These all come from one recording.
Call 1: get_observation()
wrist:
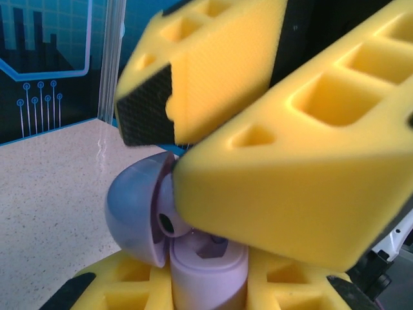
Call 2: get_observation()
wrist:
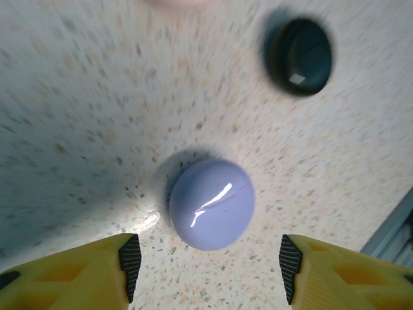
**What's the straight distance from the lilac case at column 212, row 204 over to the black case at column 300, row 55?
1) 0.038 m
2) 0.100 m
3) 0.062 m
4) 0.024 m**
2

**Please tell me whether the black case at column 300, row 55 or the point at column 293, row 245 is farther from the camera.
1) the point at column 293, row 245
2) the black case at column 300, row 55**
2

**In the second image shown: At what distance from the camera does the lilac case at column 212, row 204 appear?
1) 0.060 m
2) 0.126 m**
2

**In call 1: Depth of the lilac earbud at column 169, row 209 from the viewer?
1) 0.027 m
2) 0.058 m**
2

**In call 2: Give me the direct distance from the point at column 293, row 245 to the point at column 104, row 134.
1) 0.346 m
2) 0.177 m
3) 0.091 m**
3

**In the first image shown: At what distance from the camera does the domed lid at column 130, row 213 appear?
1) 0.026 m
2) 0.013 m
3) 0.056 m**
3

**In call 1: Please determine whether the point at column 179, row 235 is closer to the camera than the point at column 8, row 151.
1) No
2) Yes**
2

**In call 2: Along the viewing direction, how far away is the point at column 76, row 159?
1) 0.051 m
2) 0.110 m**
2

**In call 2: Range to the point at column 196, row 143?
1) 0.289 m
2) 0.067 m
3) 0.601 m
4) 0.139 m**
4

